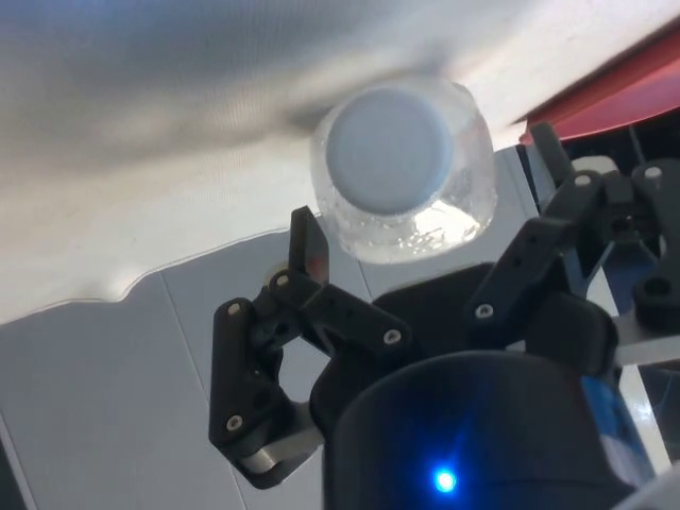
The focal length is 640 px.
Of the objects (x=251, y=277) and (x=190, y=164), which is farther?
(x=251, y=277)

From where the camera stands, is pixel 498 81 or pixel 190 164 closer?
pixel 190 164

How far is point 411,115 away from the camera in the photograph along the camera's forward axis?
0.536 ft

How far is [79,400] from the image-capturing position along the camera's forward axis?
4.359 ft

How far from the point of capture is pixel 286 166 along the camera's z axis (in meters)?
0.33

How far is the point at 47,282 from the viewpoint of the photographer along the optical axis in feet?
1.57

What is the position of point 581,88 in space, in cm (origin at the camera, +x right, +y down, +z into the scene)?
(15.6, -11.6, 42.6)

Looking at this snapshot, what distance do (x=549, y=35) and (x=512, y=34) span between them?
0.03 meters

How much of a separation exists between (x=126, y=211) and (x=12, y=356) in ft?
3.89

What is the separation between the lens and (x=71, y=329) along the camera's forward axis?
4.351ft

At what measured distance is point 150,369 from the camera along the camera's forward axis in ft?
4.38

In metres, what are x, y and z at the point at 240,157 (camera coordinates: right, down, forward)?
(-0.042, -0.045, 0.267)

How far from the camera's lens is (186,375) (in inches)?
52.84

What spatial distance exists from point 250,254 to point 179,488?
508mm

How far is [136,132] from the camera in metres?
0.18

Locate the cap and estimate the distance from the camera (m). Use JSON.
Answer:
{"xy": [388, 149], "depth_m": 0.163}

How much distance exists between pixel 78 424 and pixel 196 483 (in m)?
0.27

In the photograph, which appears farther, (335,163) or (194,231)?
(194,231)
